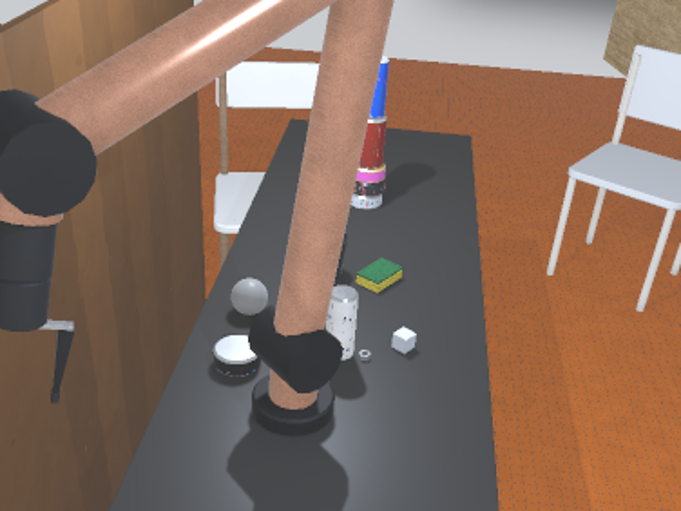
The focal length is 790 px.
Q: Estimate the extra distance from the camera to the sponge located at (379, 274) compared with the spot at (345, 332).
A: 0.8 ft
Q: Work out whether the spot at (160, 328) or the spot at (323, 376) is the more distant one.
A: the spot at (160, 328)
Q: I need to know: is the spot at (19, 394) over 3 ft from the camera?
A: yep
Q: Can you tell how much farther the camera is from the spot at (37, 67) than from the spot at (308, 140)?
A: 1.0 ft
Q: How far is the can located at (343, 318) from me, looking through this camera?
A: 4.5 ft
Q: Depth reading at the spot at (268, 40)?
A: 3.1 ft
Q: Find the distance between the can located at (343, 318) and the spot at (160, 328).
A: 3.6 ft
